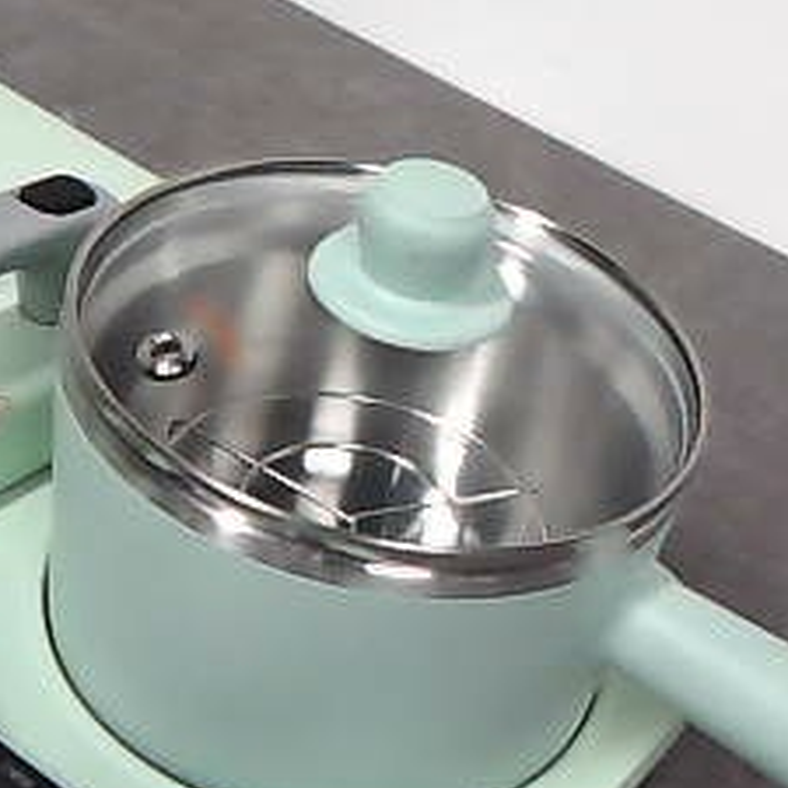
Prompt: I'd like the real length of the lid @ x=365, y=369, please. Use cm. Just the number.
Response: 15.6

Prompt: At what distance from the camera does the lid @ x=365, y=369 appear, in cm? Just the number.
Response: 40.4

